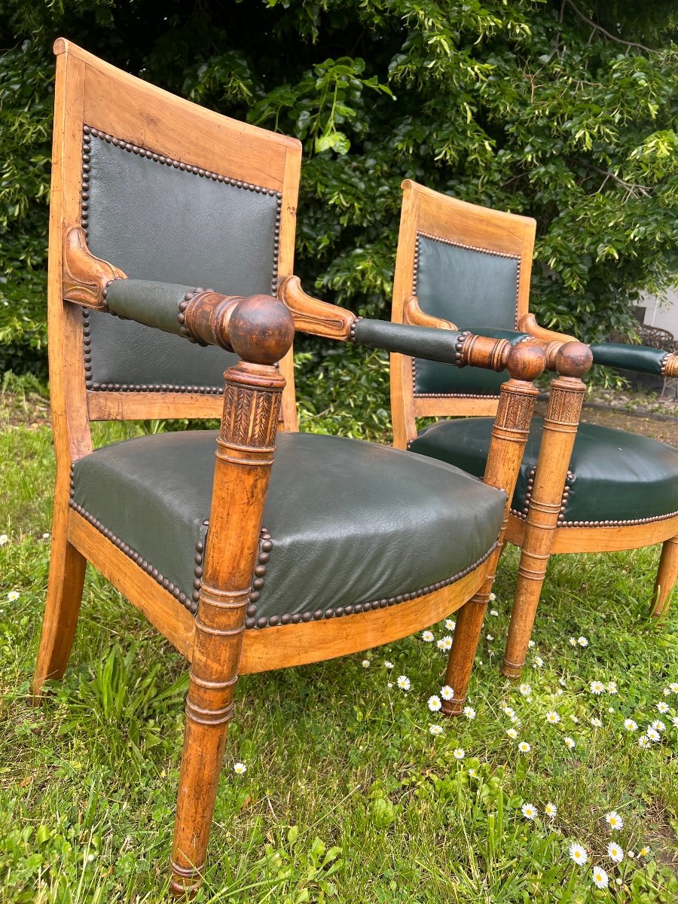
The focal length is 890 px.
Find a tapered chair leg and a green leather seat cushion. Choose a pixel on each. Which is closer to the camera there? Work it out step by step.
Tapered chair leg: pixel (547, 500), depth ≈ 138.4 cm
Green leather seat cushion: pixel (308, 518), depth ≈ 96.0 cm
Compare the depths: 96.0 < 138.4
Answer: green leather seat cushion
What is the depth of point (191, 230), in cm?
132.1
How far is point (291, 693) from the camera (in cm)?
144.5
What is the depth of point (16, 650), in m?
1.42
